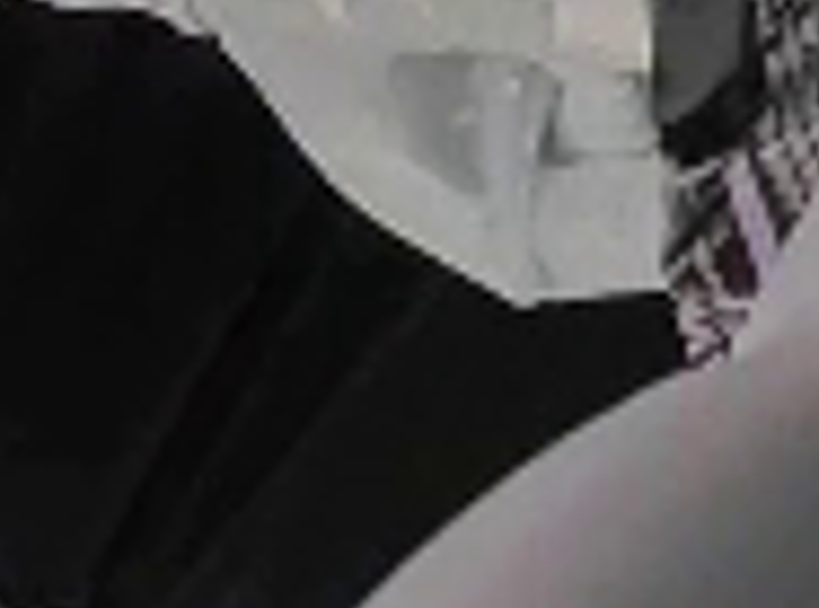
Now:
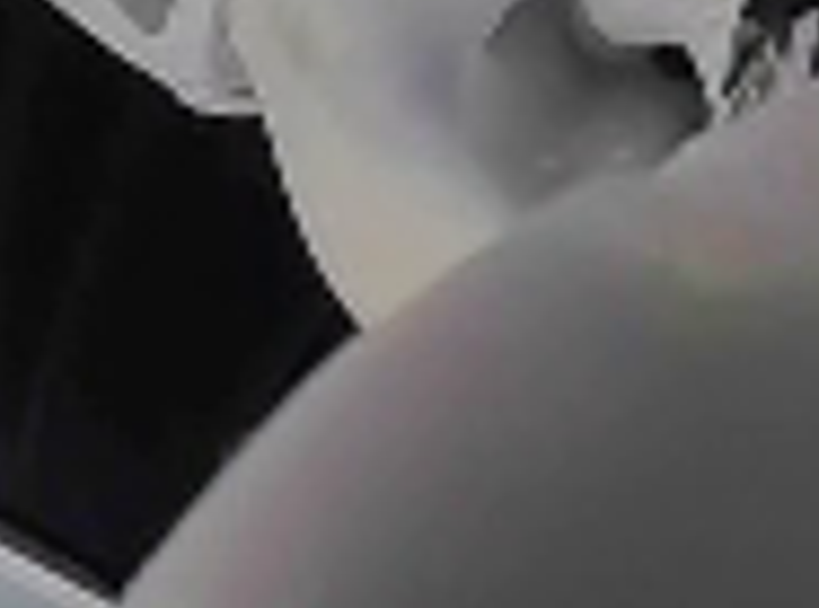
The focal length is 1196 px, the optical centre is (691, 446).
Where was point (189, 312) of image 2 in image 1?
[82, 349]
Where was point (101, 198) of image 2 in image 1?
out of view
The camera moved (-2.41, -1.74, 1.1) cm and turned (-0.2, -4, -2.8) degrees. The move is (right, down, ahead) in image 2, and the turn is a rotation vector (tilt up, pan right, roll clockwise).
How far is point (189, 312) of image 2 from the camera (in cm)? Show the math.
In image 1: (82, 349)
Lens distortion: too large to triangulate
Depth: about 143.9 cm
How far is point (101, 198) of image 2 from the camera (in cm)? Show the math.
In image 1: out of view, so can't triangulate
Depth: about 132.2 cm
